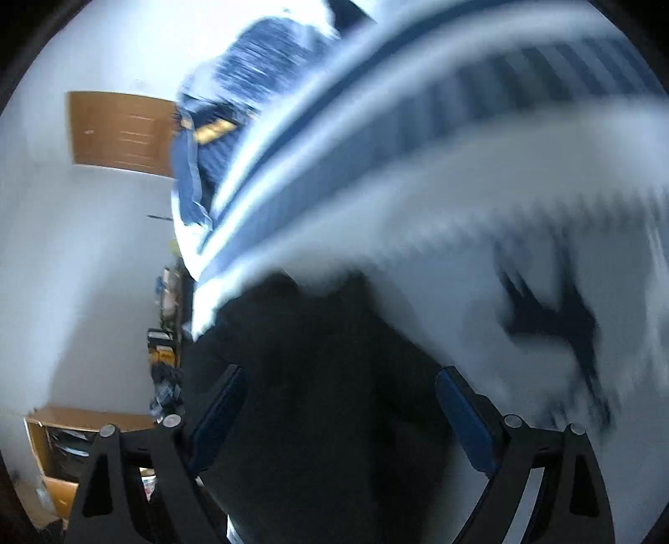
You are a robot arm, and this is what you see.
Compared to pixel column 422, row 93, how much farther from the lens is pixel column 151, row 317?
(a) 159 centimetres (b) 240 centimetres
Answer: a
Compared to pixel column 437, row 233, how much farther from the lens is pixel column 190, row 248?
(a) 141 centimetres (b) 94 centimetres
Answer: b
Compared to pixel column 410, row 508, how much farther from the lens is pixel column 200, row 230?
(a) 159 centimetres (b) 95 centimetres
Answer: b
